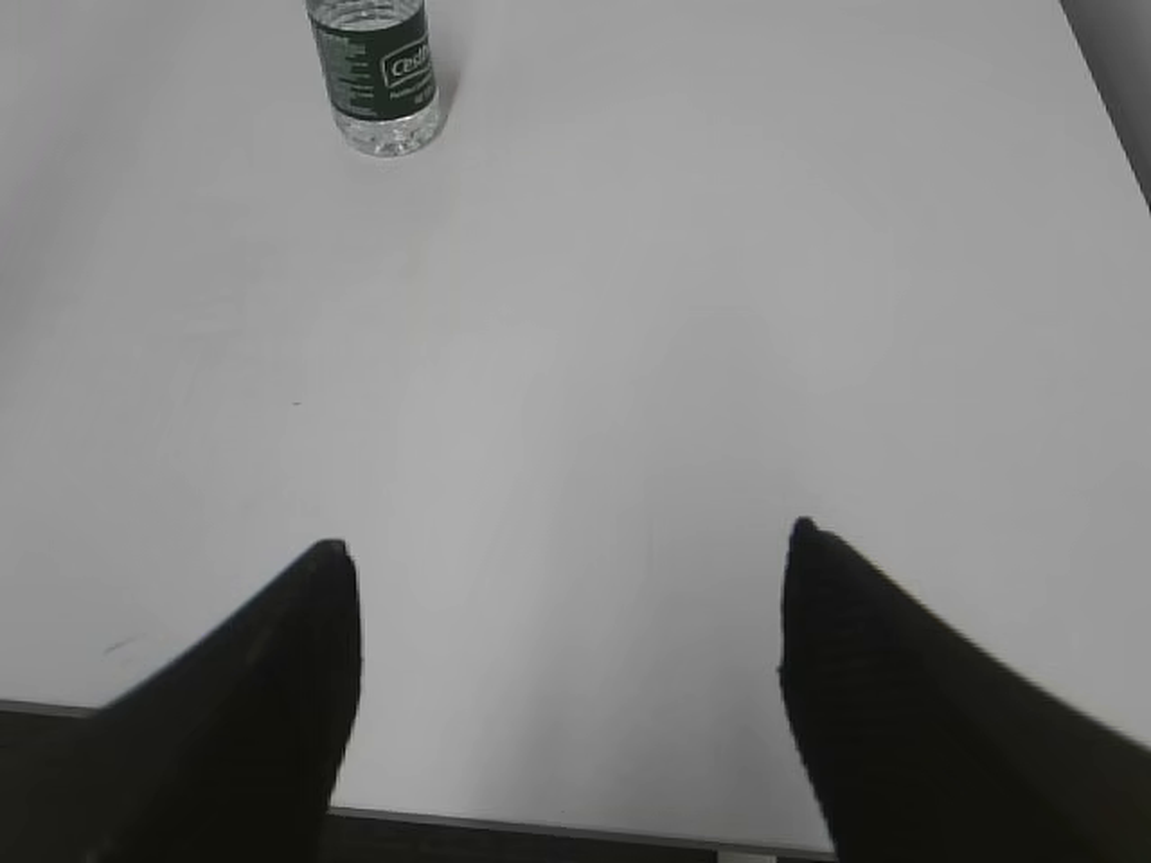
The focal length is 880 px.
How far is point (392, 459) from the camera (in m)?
0.391
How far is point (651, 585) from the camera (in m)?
0.359
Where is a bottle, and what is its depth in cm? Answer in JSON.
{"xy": [376, 71], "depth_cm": 46.3}
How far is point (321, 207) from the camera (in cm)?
48.3
